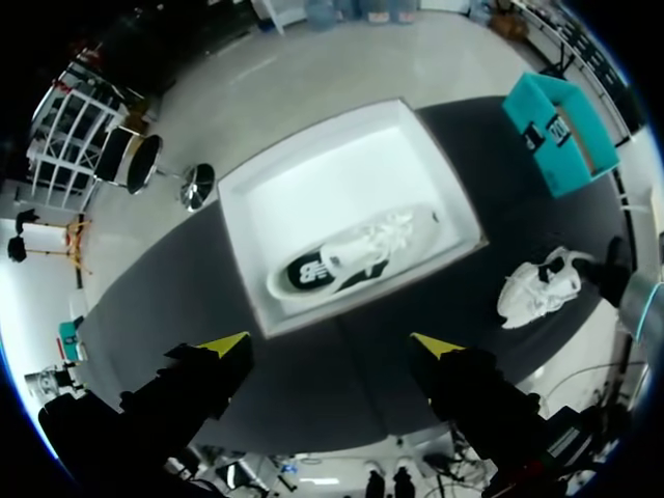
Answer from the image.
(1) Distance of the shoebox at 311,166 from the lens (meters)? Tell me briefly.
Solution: Roughly 0.422 m.
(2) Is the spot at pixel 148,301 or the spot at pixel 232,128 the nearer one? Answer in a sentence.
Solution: It looks like the spot at pixel 148,301 is nearer.
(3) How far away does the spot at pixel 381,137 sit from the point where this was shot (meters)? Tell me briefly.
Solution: Roughly 0.402 m.
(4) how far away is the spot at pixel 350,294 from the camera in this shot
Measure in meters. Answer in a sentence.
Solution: I'd say 0.327 m.
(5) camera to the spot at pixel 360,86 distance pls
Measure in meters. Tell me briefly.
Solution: Approximately 1.179 m.
